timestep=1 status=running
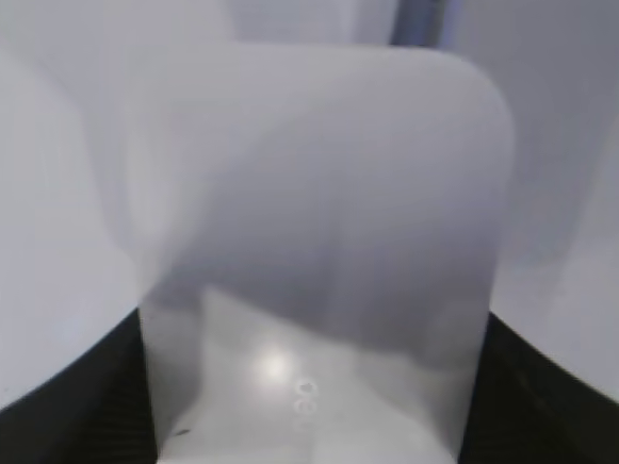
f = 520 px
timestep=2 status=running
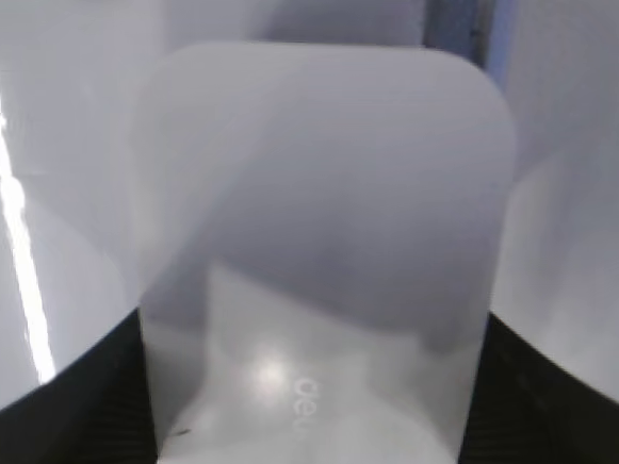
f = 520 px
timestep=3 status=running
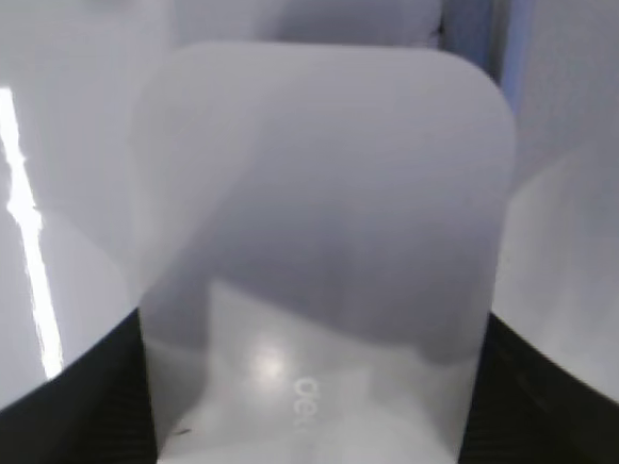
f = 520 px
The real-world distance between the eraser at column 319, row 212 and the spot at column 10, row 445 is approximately 0.054 m.
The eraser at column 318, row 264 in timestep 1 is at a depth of 0.092 m.
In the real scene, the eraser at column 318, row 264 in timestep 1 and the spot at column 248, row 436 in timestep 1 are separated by 0.041 m, point to point.
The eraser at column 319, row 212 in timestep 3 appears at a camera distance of 0.088 m.
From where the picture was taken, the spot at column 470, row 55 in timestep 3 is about 0.116 m away.
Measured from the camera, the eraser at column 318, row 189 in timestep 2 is 0.087 m away.
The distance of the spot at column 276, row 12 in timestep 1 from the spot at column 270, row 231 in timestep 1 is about 0.089 m.
